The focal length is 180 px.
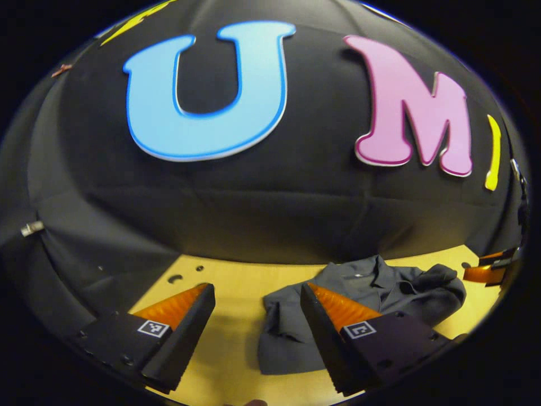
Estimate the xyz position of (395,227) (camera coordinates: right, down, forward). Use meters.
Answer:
(0.291, 0.061, 0.342)

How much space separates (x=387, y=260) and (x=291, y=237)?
32.3cm

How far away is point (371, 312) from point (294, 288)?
0.310 m

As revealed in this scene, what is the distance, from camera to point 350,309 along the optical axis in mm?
94

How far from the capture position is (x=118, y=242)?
0.390m

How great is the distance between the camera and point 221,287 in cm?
37.7

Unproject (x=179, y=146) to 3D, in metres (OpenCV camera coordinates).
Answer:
(-0.155, -0.112, 0.268)

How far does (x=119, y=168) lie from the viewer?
0.300m

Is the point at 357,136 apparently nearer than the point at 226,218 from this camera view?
Yes

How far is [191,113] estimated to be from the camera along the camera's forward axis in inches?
9.52

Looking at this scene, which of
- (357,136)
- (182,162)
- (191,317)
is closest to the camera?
(191,317)

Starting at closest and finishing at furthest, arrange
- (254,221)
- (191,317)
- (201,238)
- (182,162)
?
(191,317) → (182,162) → (254,221) → (201,238)

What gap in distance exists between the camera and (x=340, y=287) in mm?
350

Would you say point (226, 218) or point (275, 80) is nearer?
point (275, 80)

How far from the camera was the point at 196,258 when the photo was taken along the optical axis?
18.99 inches

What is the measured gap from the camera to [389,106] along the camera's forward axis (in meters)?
0.208

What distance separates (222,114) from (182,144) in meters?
0.091

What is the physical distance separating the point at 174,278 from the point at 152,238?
0.477 feet

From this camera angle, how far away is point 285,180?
29.8 centimetres

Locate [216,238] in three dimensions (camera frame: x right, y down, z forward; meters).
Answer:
(-0.126, 0.095, 0.402)

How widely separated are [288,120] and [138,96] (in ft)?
0.977

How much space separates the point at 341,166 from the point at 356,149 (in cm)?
4.2
